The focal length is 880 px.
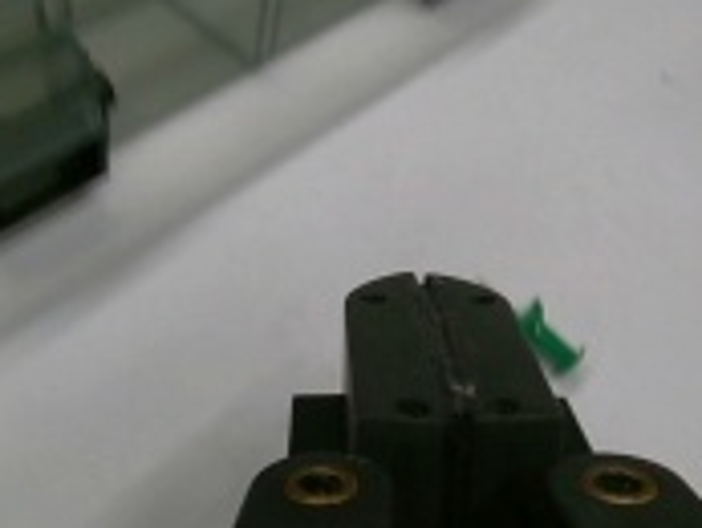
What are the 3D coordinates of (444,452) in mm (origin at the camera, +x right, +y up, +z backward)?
(9, -18, -82)

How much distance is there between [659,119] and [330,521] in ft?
0.531

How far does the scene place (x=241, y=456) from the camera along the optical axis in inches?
5.27

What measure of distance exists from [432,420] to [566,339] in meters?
0.084

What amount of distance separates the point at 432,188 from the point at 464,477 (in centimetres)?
10.2

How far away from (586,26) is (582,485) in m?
0.171

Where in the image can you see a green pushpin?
(553,339)

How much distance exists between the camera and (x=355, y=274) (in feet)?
0.527

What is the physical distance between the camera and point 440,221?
0.172m

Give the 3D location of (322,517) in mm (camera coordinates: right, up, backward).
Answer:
(-2, -21, -70)

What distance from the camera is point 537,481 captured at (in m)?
0.077

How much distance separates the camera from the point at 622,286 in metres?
0.171

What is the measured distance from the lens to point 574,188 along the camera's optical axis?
0.185 m

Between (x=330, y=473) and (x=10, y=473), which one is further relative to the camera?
(x=10, y=473)

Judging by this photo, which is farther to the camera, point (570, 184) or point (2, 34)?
point (570, 184)

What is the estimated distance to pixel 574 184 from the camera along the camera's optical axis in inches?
7.31

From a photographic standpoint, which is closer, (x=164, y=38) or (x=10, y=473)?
(x=10, y=473)

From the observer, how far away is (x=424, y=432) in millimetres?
81
